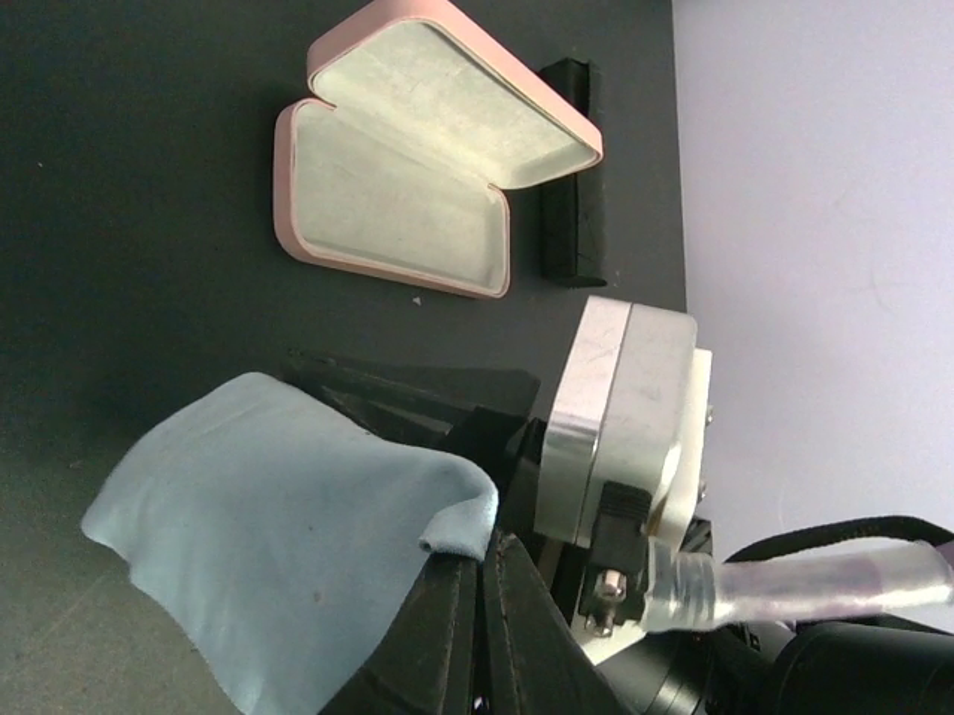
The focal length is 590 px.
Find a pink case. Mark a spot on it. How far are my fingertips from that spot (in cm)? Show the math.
Where the fingertips would meet: at (482, 564), depth ≈ 9.6 cm
Pink case: at (428, 119), depth ≈ 28.1 cm
Forward = object depth − fingertip depth = 28.1 − 9.6 = 18.5 cm
Right of the fingertips ≈ -2.5 cm
Down from the fingertips ≈ -15.0 cm
Straight-line distance = √(forward² + right² + down²) = √(18.5² + (-2.5)² + (-15.0)²) = 23.9 cm
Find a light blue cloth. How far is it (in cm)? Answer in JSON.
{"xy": [276, 525], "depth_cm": 13.0}
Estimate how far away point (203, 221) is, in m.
0.221
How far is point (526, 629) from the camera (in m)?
0.061
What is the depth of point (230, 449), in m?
0.146
